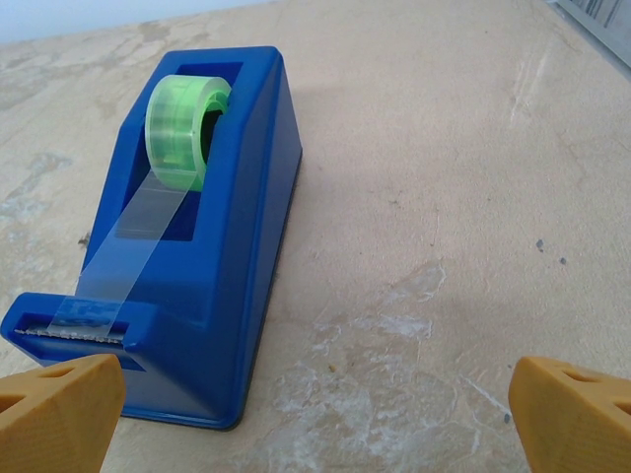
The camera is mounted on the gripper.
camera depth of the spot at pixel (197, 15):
0.366 metres
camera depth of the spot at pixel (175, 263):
0.128 metres
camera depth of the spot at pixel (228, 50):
0.177 metres
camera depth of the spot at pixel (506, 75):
0.257 metres
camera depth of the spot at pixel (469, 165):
0.211 metres
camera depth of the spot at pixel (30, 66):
0.339 metres
